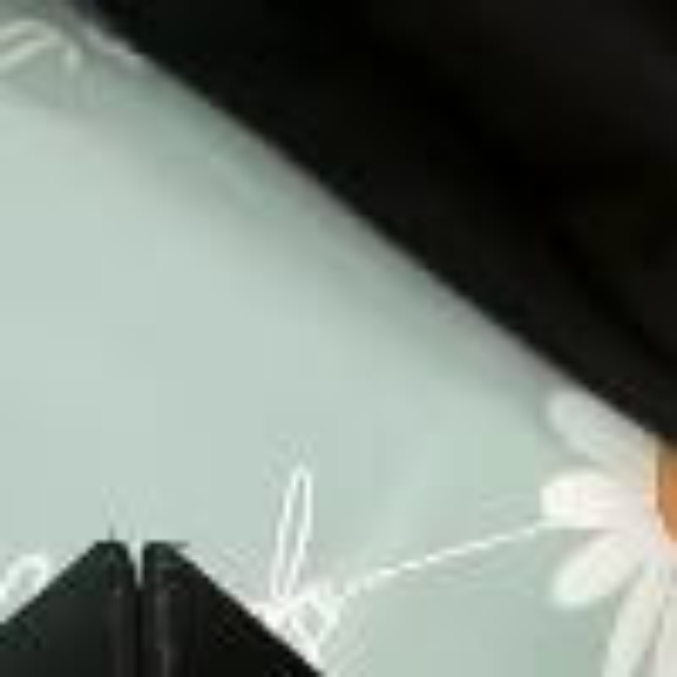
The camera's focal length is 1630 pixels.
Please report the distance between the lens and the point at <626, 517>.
approximately 395 mm
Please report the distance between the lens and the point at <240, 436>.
approximately 322 mm
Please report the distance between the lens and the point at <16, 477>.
approximately 289 mm
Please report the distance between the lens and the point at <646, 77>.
approximately 374 mm
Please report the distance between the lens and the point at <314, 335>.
approximately 335 mm
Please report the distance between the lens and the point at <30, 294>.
approximately 291 mm
